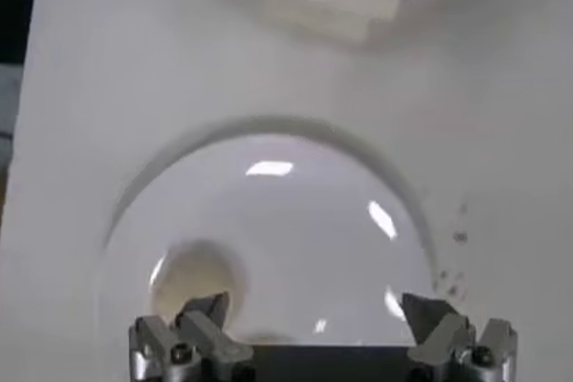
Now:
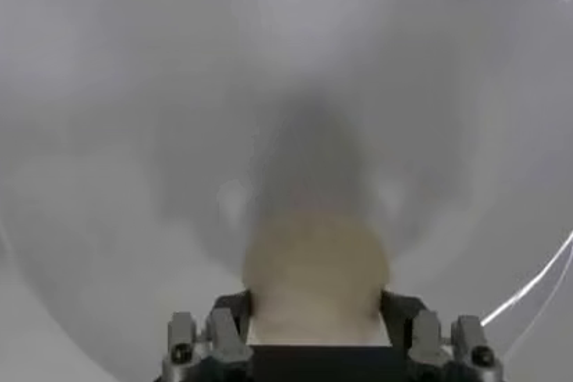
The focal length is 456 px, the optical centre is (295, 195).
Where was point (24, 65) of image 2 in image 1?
[122, 246]
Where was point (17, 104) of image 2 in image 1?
[114, 265]
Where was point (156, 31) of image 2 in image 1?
[195, 233]
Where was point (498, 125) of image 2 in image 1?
[379, 310]
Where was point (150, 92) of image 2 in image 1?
[187, 265]
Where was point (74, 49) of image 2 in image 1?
[150, 239]
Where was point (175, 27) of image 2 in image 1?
[206, 232]
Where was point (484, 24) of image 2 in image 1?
[378, 253]
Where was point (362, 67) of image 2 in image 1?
[307, 266]
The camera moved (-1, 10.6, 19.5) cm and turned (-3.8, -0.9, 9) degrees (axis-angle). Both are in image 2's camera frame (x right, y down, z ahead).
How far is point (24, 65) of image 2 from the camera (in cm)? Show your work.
Match in image 1: (122, 246)
Lens distortion: small
Without the rotation = (122, 246) rotated by (3.8, 0.9, -9) degrees = (139, 241)
Disparity in y = 241 − 65 = 176 px
Pixels from centre = 241 − 195 = 46 px
Depth = (focal length × move down − pixels from centre × move ahead) ÷ disparity = (456 × 10.6 − 46 × 19.5) ÷ 176 = (4833.6 − 897) ÷ 176 = 3936.6 ÷ 176 = 22.4 cm
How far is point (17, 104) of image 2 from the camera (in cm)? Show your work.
Match in image 1: (114, 265)
Lens distortion: small
Without the rotation = (114, 265) rotated by (3.8, 0.9, -9) degrees = (135, 260)
Disparity in y = 260 − 104 = 156 px
Pixels from centre = 260 − 195 = 65 px
Depth = (focal length × move down − pixels from centre × move ahead) ÷ disparity = (456 × 10.6 − 65 × 19.5) ÷ 156 = (4833.6 − 1267.5) ÷ 156 = 3566.1 ÷ 156 = 22.9 cm
